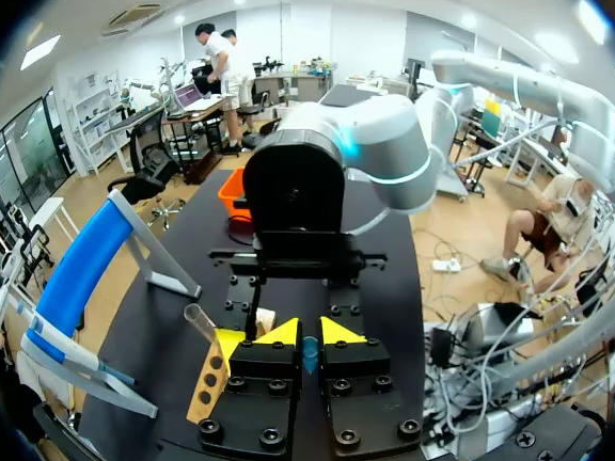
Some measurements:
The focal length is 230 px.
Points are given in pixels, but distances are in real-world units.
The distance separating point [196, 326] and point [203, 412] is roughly 152 mm.
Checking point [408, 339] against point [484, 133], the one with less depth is point [408, 339].
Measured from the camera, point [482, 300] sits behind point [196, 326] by 983 mm.
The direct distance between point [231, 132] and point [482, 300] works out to 2943 mm.
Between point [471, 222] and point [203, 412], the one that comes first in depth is point [203, 412].
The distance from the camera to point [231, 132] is 2398 mm.
